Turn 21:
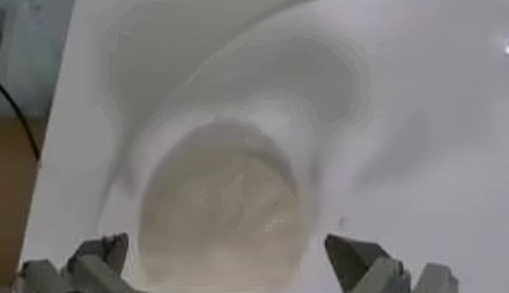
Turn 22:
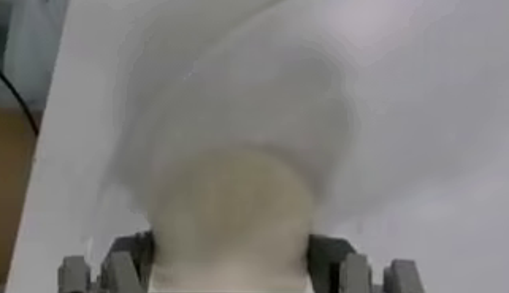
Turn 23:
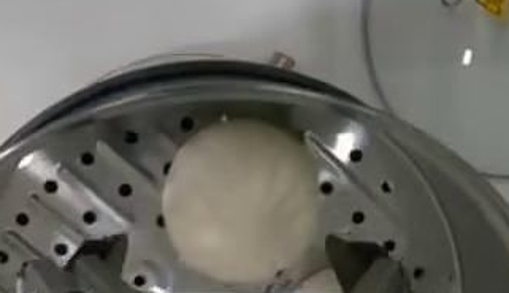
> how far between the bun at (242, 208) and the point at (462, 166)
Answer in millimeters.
about 91 mm
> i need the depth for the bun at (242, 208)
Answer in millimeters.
about 234 mm
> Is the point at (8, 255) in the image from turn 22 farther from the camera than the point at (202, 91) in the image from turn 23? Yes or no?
yes
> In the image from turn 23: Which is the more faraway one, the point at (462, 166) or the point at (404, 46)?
the point at (404, 46)
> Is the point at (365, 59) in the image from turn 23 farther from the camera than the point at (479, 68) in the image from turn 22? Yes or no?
yes
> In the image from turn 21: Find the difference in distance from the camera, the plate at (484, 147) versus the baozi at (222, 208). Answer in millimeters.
about 46 mm
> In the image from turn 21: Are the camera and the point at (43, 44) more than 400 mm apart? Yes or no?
yes
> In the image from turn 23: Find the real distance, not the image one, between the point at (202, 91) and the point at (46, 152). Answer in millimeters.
about 105 mm
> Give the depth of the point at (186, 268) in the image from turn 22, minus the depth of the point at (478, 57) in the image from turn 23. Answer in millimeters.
-213 mm
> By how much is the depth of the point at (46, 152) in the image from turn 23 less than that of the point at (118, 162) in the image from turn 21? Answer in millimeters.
39 mm
